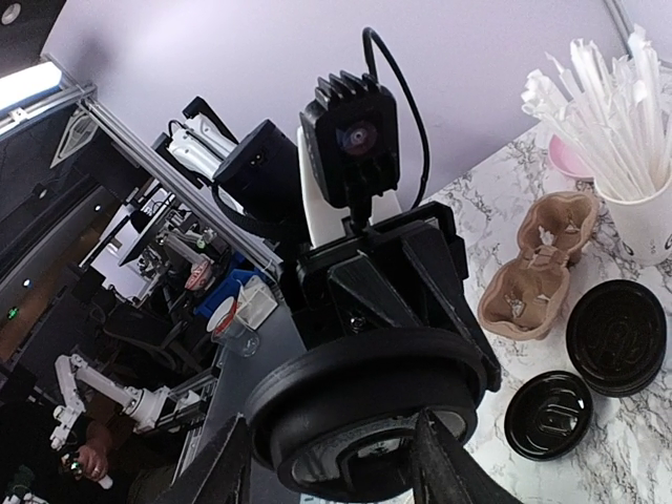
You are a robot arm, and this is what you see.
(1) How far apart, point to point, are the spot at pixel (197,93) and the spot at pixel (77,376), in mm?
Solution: Best guess: 829 mm.
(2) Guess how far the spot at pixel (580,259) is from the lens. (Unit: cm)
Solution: I'd estimate 36.6 cm.
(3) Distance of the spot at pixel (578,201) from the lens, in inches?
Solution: About 14.9 in from the camera.
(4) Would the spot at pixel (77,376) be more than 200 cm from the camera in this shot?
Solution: no
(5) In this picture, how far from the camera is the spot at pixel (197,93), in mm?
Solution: I'd say 681 mm.
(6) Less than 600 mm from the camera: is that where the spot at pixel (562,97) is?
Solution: yes
